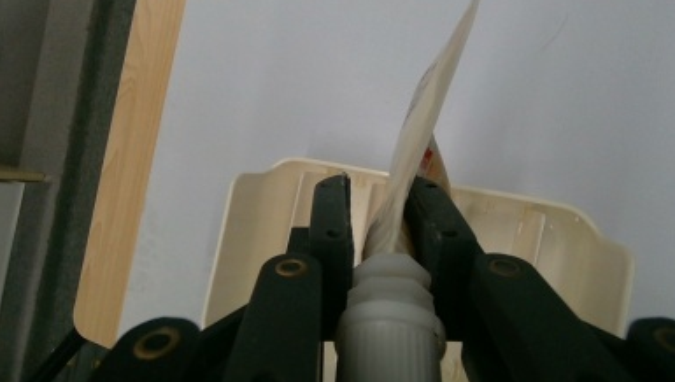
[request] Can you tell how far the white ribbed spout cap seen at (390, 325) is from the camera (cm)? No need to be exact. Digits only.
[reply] 7
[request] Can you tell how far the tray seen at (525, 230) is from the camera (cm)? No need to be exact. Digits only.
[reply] 27
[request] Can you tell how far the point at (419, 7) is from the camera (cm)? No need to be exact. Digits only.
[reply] 31
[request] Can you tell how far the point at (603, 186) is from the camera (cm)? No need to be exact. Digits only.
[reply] 27
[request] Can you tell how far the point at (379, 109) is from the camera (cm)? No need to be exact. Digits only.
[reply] 32
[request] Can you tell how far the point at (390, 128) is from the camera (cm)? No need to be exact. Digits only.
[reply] 31
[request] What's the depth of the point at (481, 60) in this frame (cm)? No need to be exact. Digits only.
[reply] 29
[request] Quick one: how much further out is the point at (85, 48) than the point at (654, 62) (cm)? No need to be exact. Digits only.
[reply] 91
